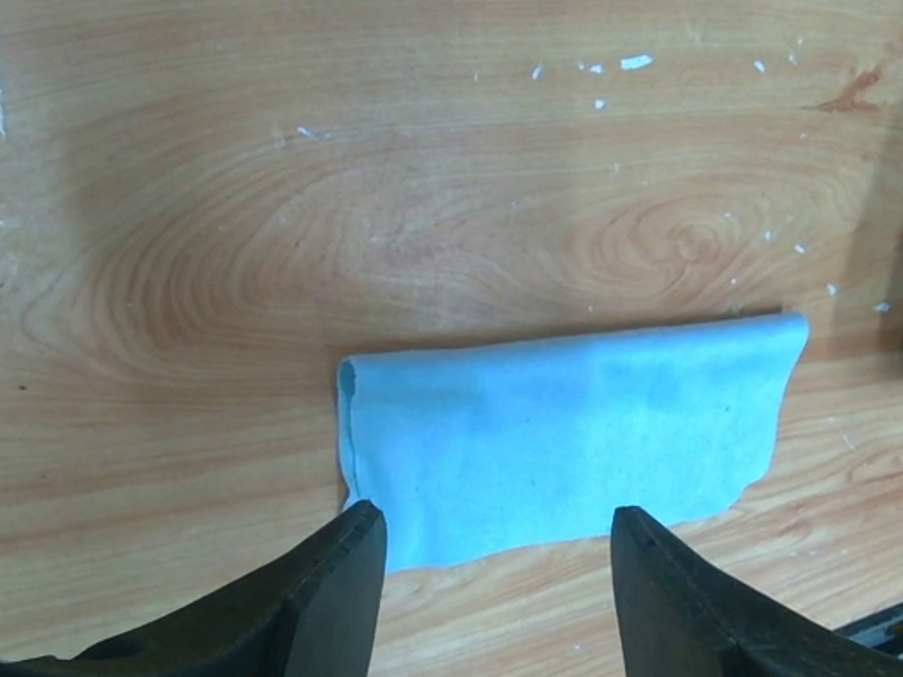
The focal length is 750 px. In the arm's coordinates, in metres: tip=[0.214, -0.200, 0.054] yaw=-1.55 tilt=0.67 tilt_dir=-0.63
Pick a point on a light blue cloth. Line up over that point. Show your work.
Light blue cloth: at (522, 436)
Spot straight below the gripper: (425, 440)
Error right in the picture ≈ 0.027 m
Error up in the picture ≈ -0.004 m
Picture right, in the arm's axes = (cos(yaw), sin(yaw)) = (cos(-1.55), sin(-1.55)) = (0.021, -1.000)
Picture up, in the arm's axes = (-sin(yaw), cos(yaw)) = (1.000, 0.021)
Move = error right × picture right + error up × picture up = 0.027 × (0.021, -1.000) + (-0.004) × (1.000, 0.021) = (-0.003, -0.027) m
New position = tip + move = (0.214, -0.200) + (-0.003, -0.027) = (0.211, -0.227) m
Distance to move = √((-0.003)² + (-0.027)²) = 0.027 m
Already lined up (within 0.02 m)? 0.027 ≥ 0.02, so no
